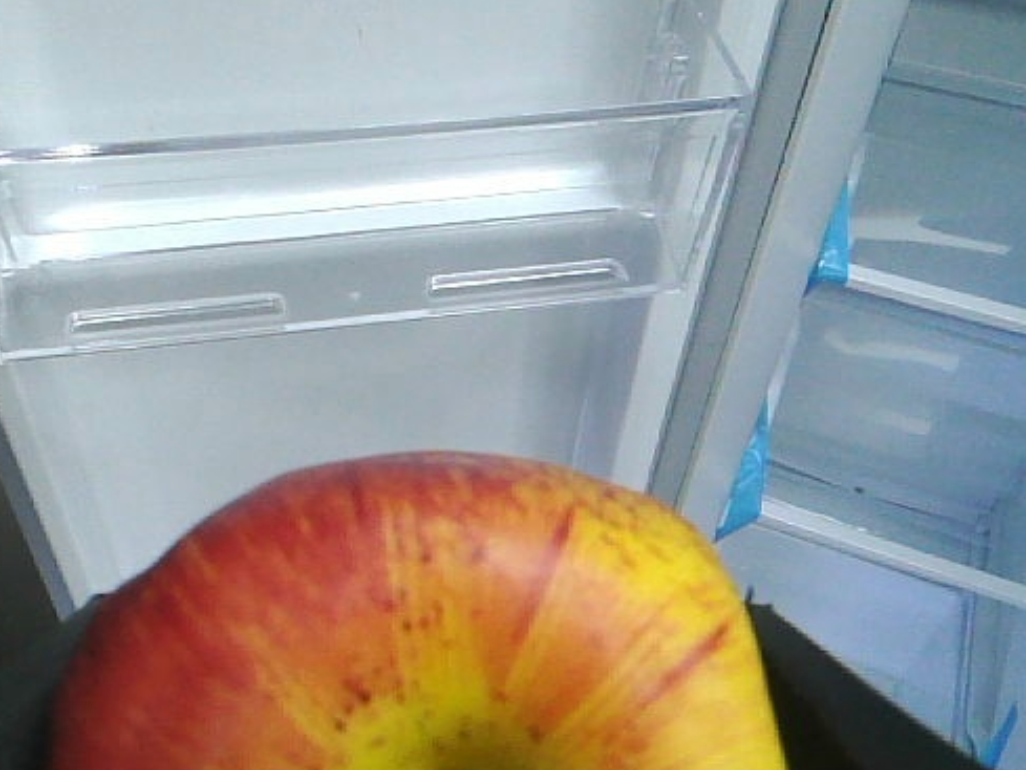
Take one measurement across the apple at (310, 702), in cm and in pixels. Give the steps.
Physical size ≈ 6.2 cm
Opposite edges: (57, 702), (768, 702)
Size in pixels = 768 - 57 = 711 px
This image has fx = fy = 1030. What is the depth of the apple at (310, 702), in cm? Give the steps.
Depth = focal length × physical size / size in pixels = 1030 × 6.2 / 711 = 9.0 cm
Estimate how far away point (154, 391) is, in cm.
50.6
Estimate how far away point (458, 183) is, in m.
0.448
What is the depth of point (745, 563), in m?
1.319
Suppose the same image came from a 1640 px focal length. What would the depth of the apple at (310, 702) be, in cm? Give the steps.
Depth = focal length × physical size / size in pixels = 1640 × 6.2 / 711 = 14.3 cm
